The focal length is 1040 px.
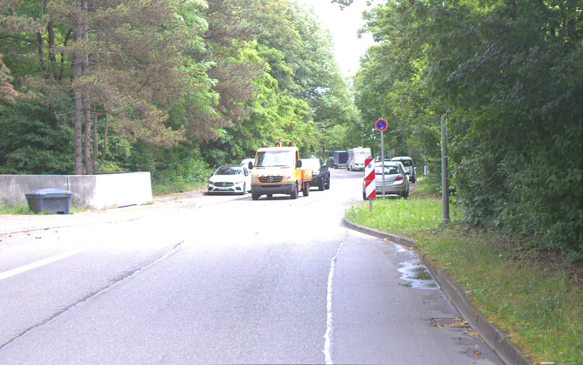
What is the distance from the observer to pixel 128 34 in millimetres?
36079

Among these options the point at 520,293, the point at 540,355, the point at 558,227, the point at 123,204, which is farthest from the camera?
the point at 123,204

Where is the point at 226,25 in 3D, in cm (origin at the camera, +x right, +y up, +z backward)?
(-298, 724, -4961)

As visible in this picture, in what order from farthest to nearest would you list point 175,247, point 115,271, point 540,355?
point 175,247, point 115,271, point 540,355

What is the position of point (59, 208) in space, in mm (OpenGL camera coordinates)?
(-6250, -806, -28334)

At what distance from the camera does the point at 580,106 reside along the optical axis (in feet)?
37.8

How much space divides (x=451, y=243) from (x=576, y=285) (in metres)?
6.76

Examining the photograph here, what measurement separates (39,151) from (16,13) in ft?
22.6

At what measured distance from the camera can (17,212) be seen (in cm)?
2776

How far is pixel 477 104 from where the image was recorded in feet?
47.4

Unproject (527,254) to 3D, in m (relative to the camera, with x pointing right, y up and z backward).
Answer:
(3.22, -1.02, -14.07)

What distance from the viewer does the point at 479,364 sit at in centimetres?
810

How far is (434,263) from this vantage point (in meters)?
14.8

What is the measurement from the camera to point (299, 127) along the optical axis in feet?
235

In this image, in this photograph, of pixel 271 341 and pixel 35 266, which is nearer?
pixel 271 341

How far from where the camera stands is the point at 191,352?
27.6 ft

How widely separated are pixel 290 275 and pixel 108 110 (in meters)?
24.5

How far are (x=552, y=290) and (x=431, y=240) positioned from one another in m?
8.19

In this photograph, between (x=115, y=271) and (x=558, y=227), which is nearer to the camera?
(x=558, y=227)

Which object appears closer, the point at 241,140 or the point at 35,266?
the point at 35,266

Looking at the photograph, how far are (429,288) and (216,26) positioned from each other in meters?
33.2

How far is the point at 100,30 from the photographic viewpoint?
37.1 m

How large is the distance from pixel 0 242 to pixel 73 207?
28.9ft
